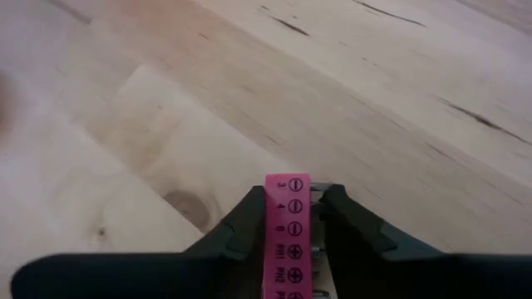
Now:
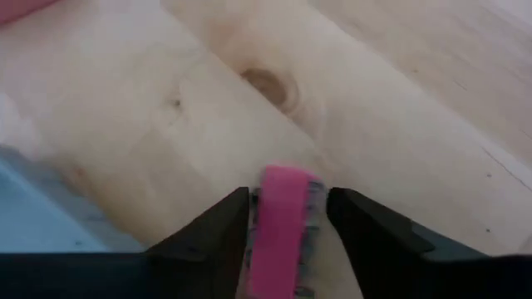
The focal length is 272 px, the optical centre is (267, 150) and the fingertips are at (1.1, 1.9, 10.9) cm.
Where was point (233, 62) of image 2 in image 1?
[155, 184]
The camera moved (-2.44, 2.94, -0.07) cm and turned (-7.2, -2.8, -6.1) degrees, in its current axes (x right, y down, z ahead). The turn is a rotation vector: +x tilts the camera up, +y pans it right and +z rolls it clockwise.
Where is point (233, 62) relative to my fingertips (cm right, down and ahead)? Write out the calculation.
In image 1: (155, 184)
Lens distortion: small
Corrected for the turn = (155, 184) rotated by (7.2, 2.8, 6.1) degrees = (170, 138)
Parallax in y = 138 - 62 = 76 px
Pixels from centre = 138 - 150 = -12 px
Depth = (focal length * move down - pixels from centre * move ahead) / parallax = (272 * 2.94 - (-12) * (-0.07)) / 76 = (799.68 - 0.84) / 76 = 798.84 / 76 = 10.5 cm
Right of the camera = (x - centre x) * depth / focal length = (233 - 267) * 10.5 / 272 = -1.3 cm
Down from the camera = (y - centre y) * depth / focal length = (62 - 150) * 10.5 / 272 = -3.4 cm
From the fingertips = (right, down, depth) - fingertips = (-1.3, -3.4, 10.5) - (1.1, 1.9, 10.9) = (-2.4, -5.3, -0.4) cm
Would the fingertips close on that exact spot? no
